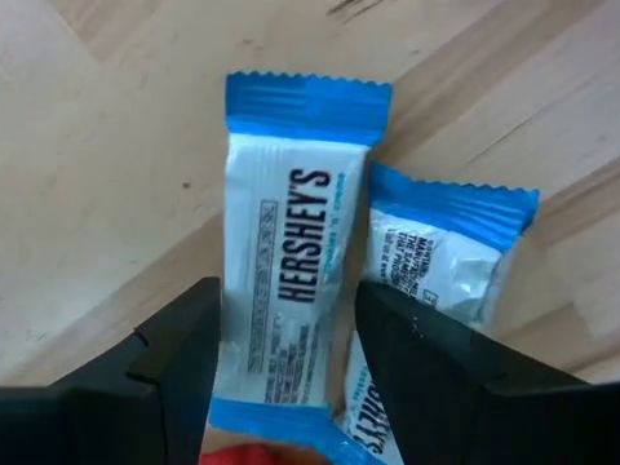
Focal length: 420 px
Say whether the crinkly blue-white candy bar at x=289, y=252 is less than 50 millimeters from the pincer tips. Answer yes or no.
yes
